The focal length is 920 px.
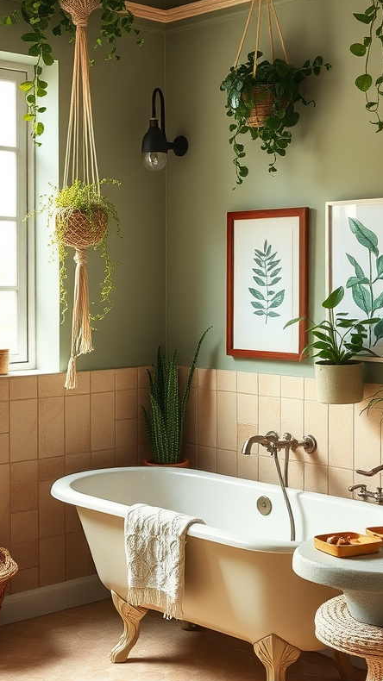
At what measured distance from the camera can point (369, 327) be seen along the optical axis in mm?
3669

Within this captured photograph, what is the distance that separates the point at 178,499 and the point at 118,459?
1.58ft

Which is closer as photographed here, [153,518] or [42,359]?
[153,518]

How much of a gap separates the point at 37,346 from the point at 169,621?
1.40 metres

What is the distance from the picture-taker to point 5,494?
13.3 feet

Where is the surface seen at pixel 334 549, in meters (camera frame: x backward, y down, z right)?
(-2.46, 0.56, 0.38)

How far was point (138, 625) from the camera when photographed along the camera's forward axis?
12.0ft

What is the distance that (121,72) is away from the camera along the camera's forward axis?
4.42m

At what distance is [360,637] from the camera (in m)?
2.39

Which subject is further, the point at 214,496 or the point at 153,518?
the point at 214,496

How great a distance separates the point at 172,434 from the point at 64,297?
83 cm

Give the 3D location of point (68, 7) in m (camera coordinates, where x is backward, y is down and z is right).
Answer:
(-3.94, -1.42, -0.52)

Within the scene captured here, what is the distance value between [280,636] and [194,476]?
42.9 inches

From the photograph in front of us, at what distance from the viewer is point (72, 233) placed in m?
3.93

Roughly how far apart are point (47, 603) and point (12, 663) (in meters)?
0.58

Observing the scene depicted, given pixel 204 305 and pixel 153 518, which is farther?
pixel 204 305

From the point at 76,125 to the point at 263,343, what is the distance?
1316mm

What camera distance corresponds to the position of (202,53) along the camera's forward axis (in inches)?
174

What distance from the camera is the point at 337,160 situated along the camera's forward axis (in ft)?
12.4

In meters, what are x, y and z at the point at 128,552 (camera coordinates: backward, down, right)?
(-3.45, 0.80, -0.24)

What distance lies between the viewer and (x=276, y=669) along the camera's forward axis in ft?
10.4
